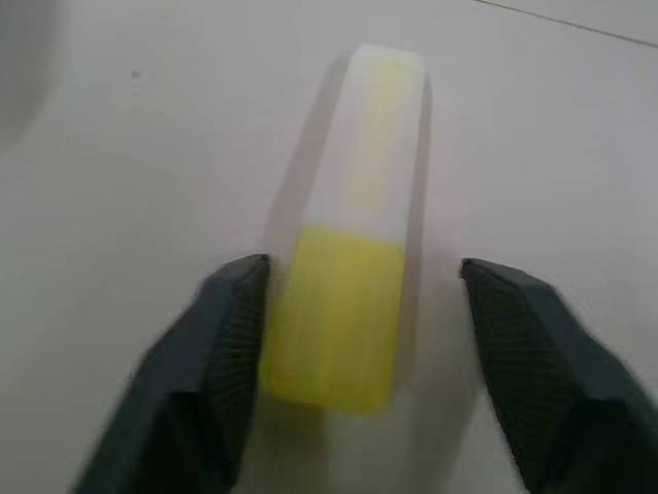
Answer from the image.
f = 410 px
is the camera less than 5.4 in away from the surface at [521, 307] Yes.
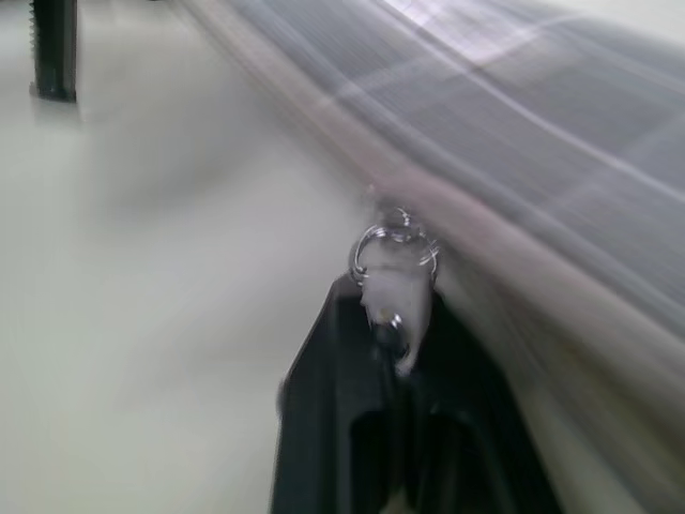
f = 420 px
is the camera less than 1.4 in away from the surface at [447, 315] No.
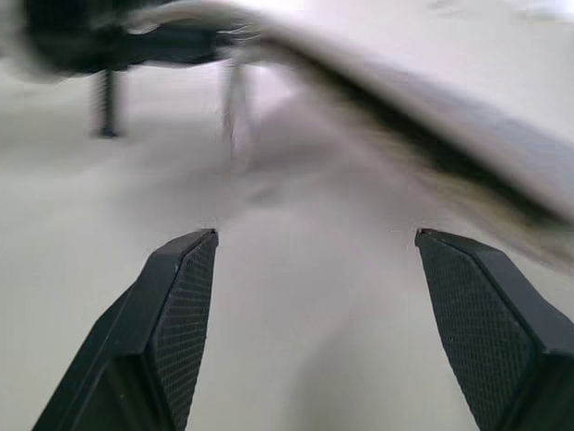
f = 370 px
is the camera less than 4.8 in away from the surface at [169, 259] Yes.
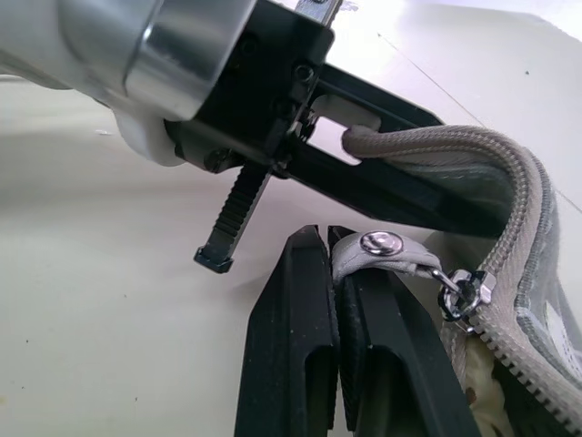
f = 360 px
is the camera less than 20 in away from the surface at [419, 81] Yes.
